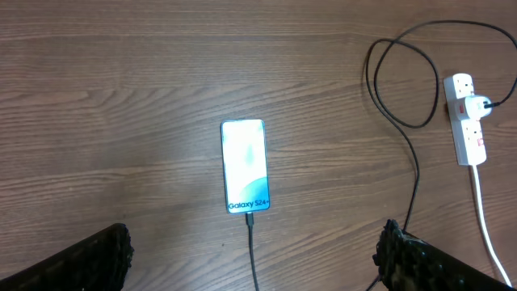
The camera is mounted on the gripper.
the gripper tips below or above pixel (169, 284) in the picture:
above
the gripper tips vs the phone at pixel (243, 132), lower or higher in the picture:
lower
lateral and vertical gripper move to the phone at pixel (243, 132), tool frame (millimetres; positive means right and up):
(-27, -108)
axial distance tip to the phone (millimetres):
348
